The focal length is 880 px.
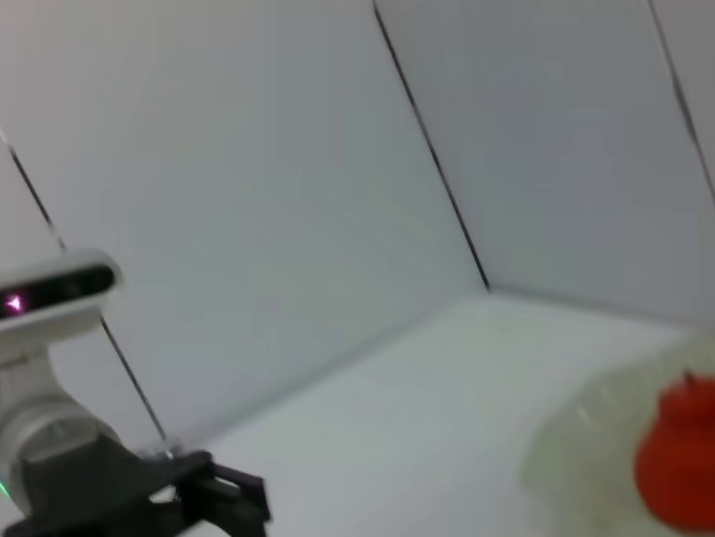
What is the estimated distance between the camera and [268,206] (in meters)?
0.964

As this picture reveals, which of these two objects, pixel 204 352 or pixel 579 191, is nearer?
pixel 579 191

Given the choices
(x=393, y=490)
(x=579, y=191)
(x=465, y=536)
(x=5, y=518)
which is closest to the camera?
(x=465, y=536)

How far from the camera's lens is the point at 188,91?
0.922 m

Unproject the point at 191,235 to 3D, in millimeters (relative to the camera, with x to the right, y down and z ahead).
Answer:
(-177, -35, 942)

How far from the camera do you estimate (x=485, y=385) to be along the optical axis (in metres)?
0.795

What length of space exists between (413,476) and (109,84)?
0.498 meters

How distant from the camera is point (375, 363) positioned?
96.5cm

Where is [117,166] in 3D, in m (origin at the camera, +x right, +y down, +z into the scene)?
(-0.245, -0.104, 0.909)

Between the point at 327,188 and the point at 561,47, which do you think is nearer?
the point at 561,47

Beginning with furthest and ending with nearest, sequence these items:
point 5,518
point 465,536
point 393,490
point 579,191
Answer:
1. point 5,518
2. point 579,191
3. point 393,490
4. point 465,536

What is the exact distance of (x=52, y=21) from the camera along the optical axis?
873 millimetres

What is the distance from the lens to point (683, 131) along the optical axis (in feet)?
2.102

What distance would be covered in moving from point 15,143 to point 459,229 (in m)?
0.488

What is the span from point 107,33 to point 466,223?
0.434m

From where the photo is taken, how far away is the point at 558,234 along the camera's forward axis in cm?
85.1

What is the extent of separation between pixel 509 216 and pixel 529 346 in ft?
0.502

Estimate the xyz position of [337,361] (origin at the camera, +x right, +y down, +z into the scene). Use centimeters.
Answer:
(-2.3, 10.6, 101.1)

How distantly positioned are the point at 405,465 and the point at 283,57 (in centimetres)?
46.3

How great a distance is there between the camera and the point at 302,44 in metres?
0.952

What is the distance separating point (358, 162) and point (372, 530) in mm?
462

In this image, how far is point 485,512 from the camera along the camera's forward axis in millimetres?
605
